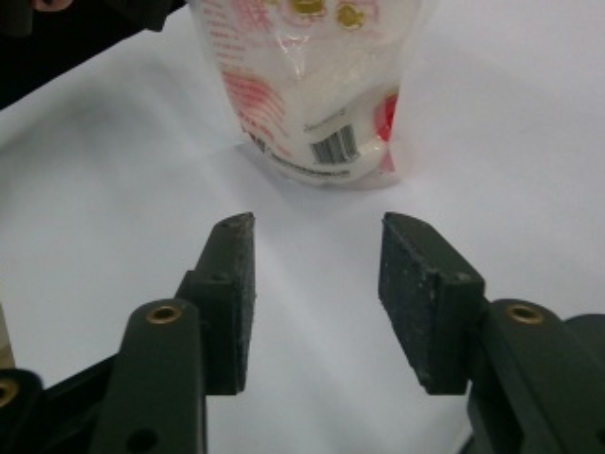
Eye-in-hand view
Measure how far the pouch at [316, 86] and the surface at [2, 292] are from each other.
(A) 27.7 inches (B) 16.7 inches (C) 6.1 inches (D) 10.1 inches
D
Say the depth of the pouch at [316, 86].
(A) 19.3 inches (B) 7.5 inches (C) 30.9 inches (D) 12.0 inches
B
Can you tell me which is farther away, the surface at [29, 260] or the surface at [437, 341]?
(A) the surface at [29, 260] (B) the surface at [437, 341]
A
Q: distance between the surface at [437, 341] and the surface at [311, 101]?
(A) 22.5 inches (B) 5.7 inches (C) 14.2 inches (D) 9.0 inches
B
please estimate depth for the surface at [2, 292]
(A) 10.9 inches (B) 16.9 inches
A
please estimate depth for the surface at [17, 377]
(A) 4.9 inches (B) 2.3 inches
B
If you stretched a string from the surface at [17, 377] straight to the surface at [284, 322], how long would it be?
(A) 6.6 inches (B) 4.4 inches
A
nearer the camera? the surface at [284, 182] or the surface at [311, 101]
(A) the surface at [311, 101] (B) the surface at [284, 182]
A
